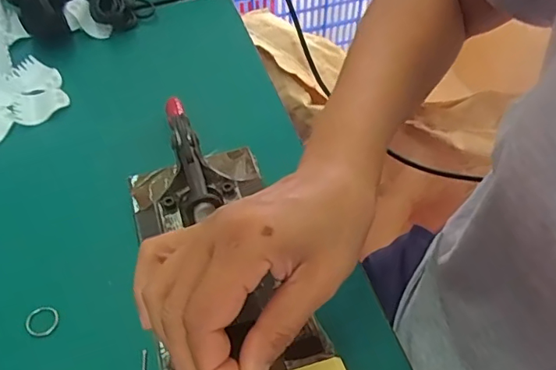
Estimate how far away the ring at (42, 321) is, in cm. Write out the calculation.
Edge pixels: (24, 322), (59, 322)
Actual size ≈ 2.3 cm
Size in pixels = 59 - 24 = 35 px
Focal length ≈ 520 px
Distance from the camera = focal length * actual size / size in pixels = 520 * 2.3 / 35 = 34.2 cm
